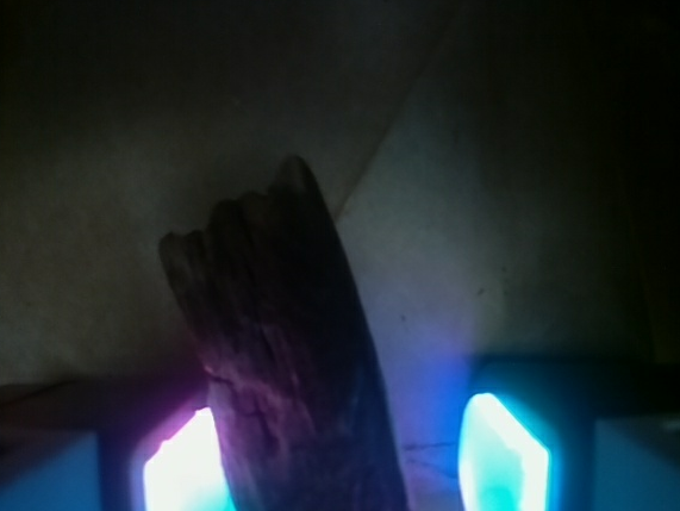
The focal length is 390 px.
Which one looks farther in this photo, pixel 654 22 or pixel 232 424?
pixel 654 22

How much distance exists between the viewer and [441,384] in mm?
60

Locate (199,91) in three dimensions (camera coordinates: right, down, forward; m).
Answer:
(-0.022, -0.026, 0.060)

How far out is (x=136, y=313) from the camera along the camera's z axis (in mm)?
59

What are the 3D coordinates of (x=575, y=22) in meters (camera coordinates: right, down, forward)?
(0.039, -0.039, 0.063)

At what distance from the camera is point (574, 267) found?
0.061 metres

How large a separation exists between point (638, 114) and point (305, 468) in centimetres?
7.5

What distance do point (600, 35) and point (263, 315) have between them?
7.1 centimetres

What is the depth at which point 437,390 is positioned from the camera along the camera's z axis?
0.060m

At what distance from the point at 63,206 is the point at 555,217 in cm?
7.8

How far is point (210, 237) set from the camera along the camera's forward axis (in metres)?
0.046

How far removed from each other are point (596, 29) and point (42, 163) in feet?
0.309

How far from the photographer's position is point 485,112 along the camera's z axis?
0.061m

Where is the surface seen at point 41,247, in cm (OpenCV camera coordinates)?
(-4.8, -0.1, 5.9)

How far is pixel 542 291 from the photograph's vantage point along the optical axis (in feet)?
0.200

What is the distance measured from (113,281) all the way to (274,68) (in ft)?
0.136

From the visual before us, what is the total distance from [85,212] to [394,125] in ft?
0.165

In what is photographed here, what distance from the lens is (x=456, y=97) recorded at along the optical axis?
6.1 cm

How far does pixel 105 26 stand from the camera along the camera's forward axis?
0.060 m
